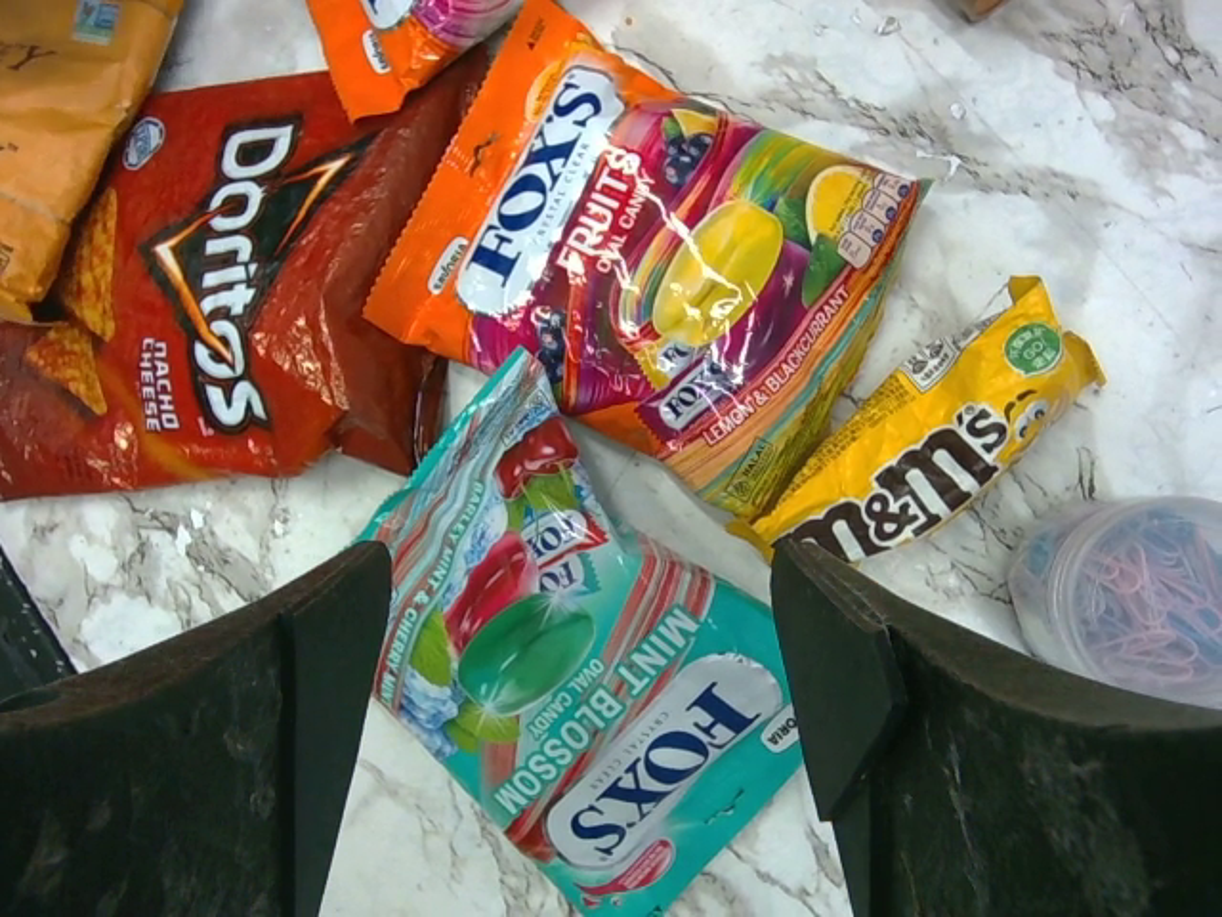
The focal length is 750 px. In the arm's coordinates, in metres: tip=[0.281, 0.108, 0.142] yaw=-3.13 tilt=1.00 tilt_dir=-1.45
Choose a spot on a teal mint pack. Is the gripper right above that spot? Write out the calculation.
Teal mint pack: pixel (592, 682)
Going straight down, the gripper lands at: (636, 550)
Gap right in the image ~ -0.015 m
Gap up in the image ~ -0.041 m
Image right, in the arm's axes = (cos(yaw), sin(yaw)) = (cos(-3.13), sin(-3.13)) = (-1.000, -0.012)
Image up, in the arm's axes = (-sin(yaw), cos(yaw)) = (0.012, -1.000)
Move = gap right * image right + gap up * image up = -0.015 * (-1.000, -0.012) + (-0.041) * (0.012, -1.000) = (0.015, 0.041) m
New position = tip + move = (0.281, 0.108) + (0.015, 0.041) = (0.296, 0.149) m
Length of the move = sqrt(0.015**2 + 0.041**2) = 0.044 m
Lined up (within 0.02 m)? 0.044 >= 0.02, so no
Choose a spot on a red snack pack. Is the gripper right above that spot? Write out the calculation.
Red snack pack: pixel (218, 352)
Going straight down, the gripper lands at: (636, 550)
Gap right in the image ~ -0.156 m
Gap up in the image ~ 0.074 m
Image right, in the arm's axes = (cos(yaw), sin(yaw)) = (cos(-3.13), sin(-3.13)) = (-1.000, -0.012)
Image up, in the arm's axes = (-sin(yaw), cos(yaw)) = (0.012, -1.000)
Move = gap right * image right + gap up * image up = -0.156 * (-1.000, -0.012) + 0.074 * (0.012, -1.000) = (0.157, -0.072) m
New position = tip + move = (0.281, 0.108) + (0.157, -0.072) = (0.438, 0.036) m
Length of the move = sqrt(0.157**2 + (-0.072)**2) = 0.173 m
Lined up (within 0.02 m)? 0.173 >= 0.02, so no
